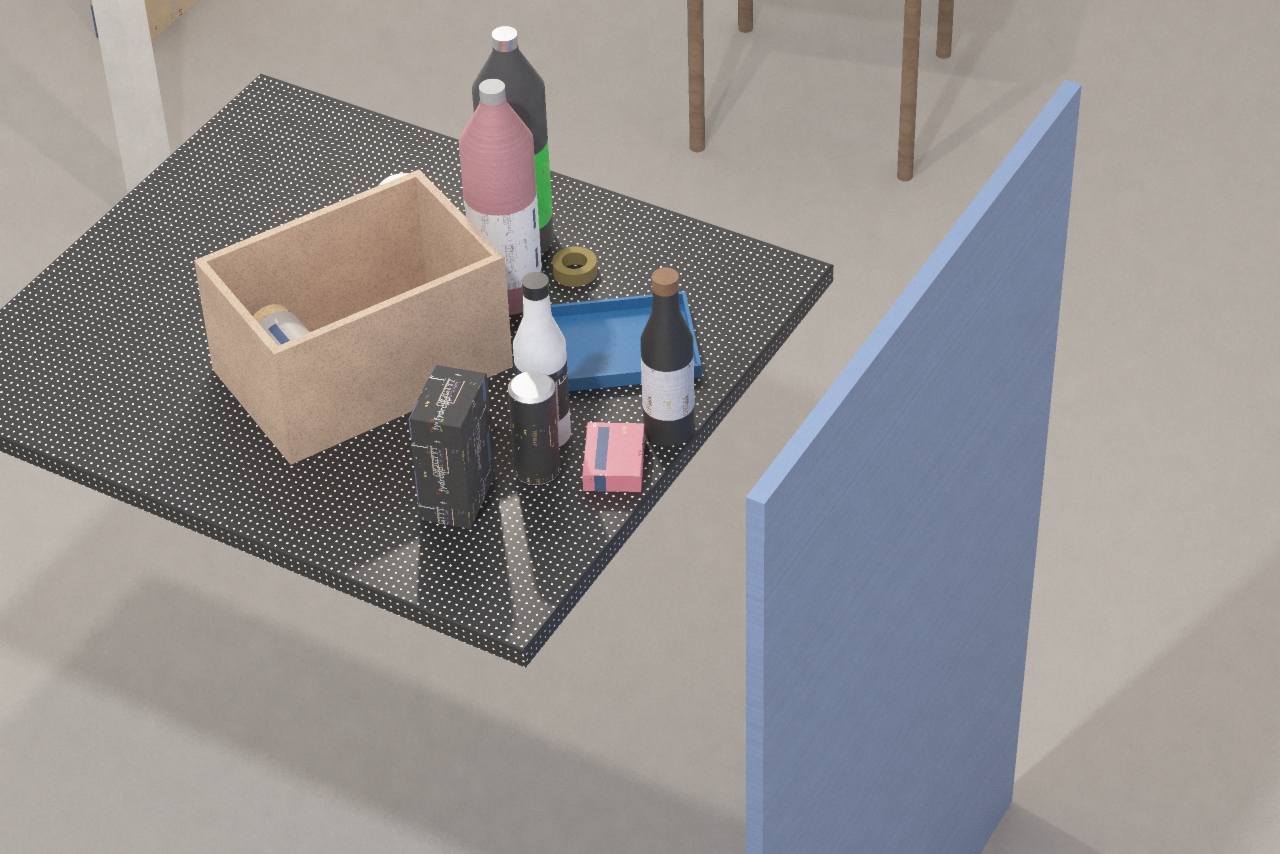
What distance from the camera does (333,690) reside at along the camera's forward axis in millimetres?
4228

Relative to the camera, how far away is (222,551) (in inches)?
175.06

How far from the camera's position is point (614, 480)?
3.251m

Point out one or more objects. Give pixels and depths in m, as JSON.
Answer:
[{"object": "box", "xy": [614, 457], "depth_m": 3.267}]

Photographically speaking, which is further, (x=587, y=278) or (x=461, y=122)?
(x=461, y=122)

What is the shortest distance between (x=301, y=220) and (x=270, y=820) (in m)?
1.058

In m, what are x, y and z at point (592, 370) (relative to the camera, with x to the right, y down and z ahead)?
(-0.057, -0.067, 3.413)

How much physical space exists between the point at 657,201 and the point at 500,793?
4.476 feet

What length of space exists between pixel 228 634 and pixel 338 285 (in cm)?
101.9

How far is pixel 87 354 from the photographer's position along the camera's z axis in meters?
3.462

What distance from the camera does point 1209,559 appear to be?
14.366 ft

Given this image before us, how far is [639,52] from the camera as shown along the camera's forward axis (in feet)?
17.679

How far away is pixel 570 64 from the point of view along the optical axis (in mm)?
5366

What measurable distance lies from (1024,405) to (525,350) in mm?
623

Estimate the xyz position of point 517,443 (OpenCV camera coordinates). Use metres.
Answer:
(-0.138, 0.019, 3.236)

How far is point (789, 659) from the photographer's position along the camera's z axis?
2942 mm

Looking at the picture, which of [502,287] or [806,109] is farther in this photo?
[806,109]

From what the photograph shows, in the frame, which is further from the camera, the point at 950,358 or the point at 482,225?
the point at 482,225
